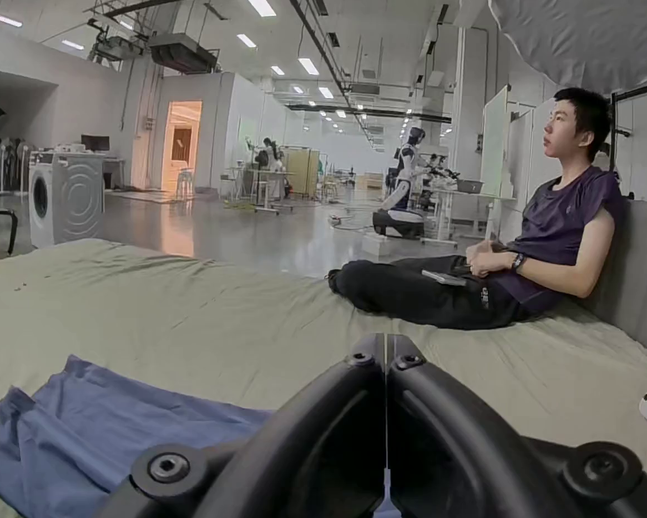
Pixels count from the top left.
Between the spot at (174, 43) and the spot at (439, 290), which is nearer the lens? The spot at (439, 290).
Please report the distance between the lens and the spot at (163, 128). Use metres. Roughly 6.79 metres.
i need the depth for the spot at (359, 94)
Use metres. Roughly 6.42 metres.
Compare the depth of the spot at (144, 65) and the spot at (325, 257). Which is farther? The spot at (144, 65).
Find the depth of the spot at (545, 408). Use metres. Roughly 0.40 metres.
